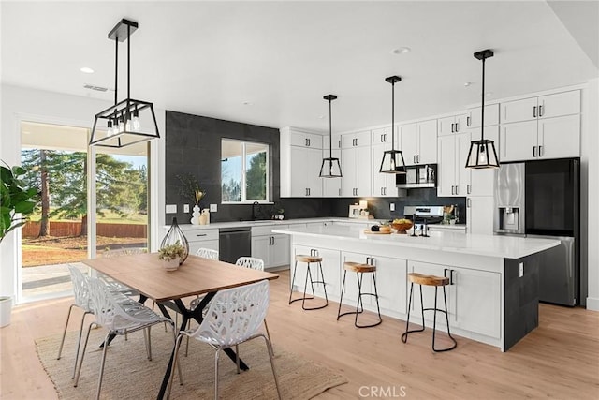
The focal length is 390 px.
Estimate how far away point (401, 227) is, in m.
4.395
